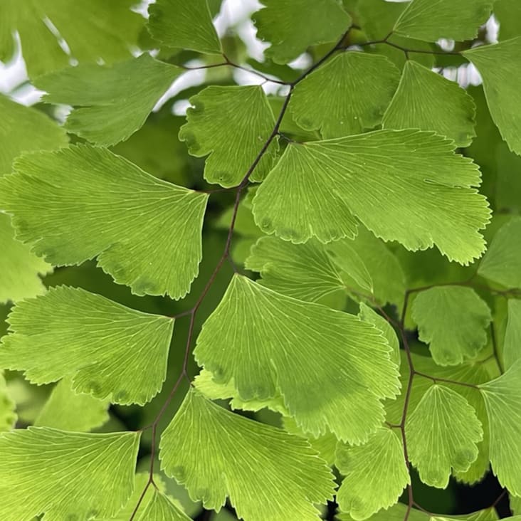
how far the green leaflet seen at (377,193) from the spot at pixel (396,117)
Roughly 1.8 cm.
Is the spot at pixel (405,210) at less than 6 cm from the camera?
No.
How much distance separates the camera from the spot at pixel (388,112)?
Roughly 13.6 cm.
